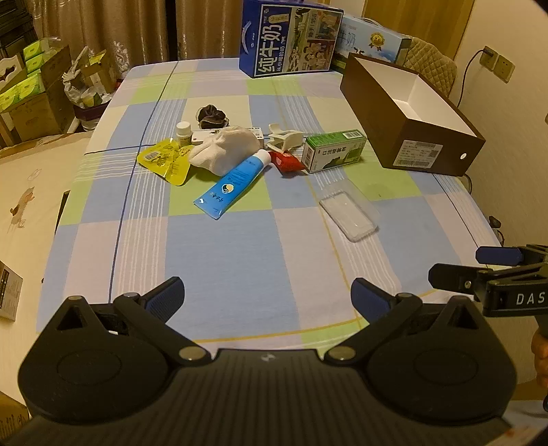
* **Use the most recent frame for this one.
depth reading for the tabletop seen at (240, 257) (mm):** 314
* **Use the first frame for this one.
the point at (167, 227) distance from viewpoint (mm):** 329
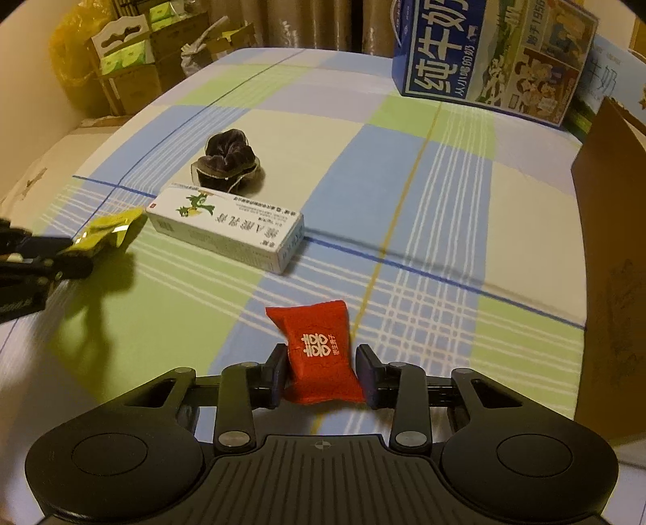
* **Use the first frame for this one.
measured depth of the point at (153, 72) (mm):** 624
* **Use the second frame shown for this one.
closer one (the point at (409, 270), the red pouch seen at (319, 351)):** red pouch seen at (319, 351)
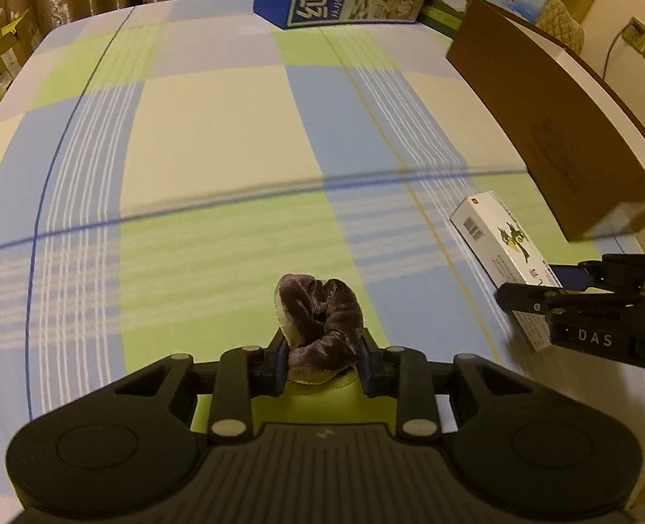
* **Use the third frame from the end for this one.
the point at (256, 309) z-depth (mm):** 275
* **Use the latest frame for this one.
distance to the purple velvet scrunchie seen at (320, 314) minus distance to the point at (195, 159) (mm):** -77
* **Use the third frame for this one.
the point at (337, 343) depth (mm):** 133
